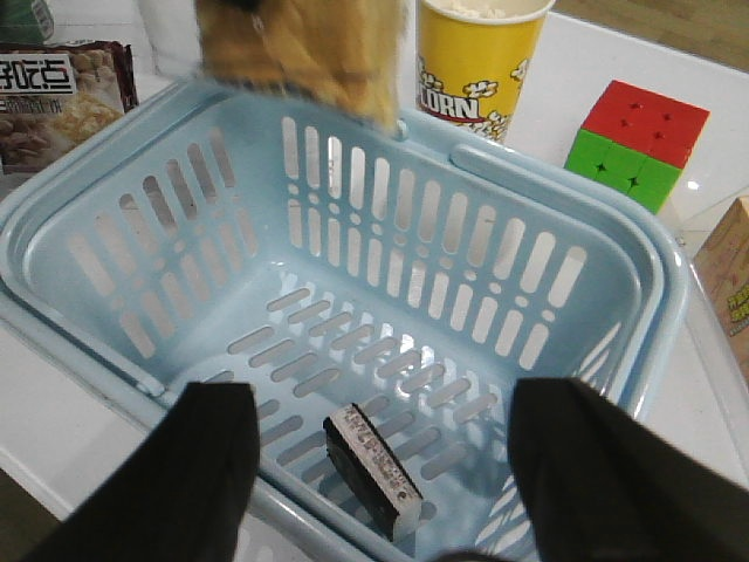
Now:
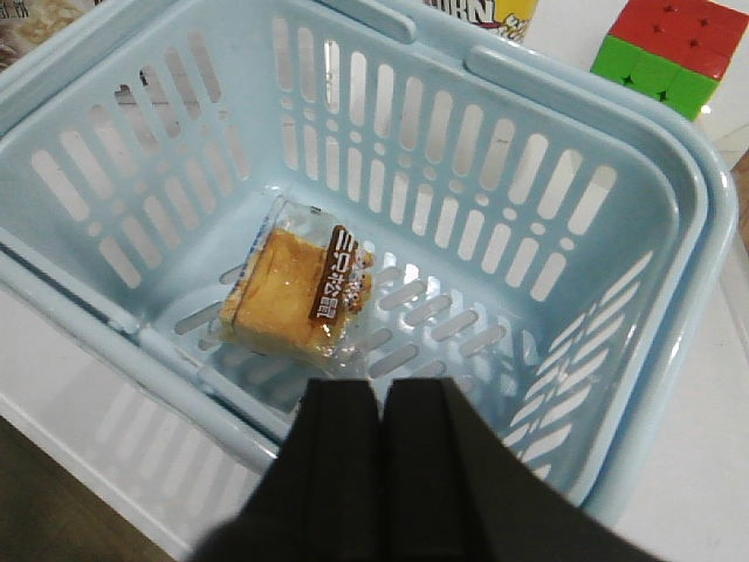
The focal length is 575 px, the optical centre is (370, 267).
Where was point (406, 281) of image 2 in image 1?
[402, 350]
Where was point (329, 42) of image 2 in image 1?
[332, 138]
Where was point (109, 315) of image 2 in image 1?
[138, 379]
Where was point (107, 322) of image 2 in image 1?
[135, 385]
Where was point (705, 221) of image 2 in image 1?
[662, 295]
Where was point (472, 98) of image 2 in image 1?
[457, 187]
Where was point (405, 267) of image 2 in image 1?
[401, 337]
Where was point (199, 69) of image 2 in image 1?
[217, 161]
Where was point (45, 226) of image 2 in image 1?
[74, 301]
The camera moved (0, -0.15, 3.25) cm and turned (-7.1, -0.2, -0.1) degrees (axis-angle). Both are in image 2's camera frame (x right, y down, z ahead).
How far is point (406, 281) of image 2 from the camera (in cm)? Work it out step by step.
Same point in image 1: (402, 350)
Lens distortion: small
Without the rotation = (402, 350) rotated by (7.1, 0.2, 0.1) degrees = (404, 278)
Parallax in y = 278 - 281 = -3 px, too small to triangulate
Depth by eye ≈ 42.4 cm
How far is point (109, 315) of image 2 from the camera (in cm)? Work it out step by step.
Same point in image 1: (138, 379)
Lens distortion: small
Without the rotation = (138, 379) rotated by (7.1, 0.2, 0.1) degrees = (144, 306)
Parallax in x = 144 - 109 = 35 px
Pixels from centre = 144 - 370 = -226 px
Depth = (focal length × move right - pixels from centre × move ahead) / parallax = (575 × 0 - (-226) × 3.25) / 35 = (0 - (-734.5)) / 35 = 734.5 / 35 = 21.0 cm
